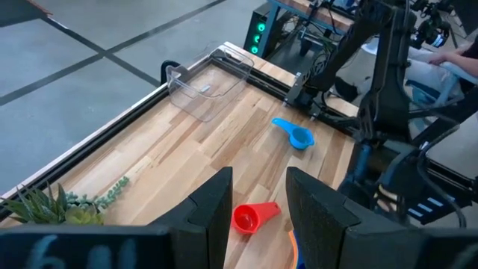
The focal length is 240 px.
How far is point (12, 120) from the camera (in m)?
1.488
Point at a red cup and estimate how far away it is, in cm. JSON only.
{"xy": [251, 215], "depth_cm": 53.2}
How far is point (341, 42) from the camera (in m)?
0.612
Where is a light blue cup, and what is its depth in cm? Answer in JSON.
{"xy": [301, 137], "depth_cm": 71.6}
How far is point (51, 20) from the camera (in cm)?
221.3
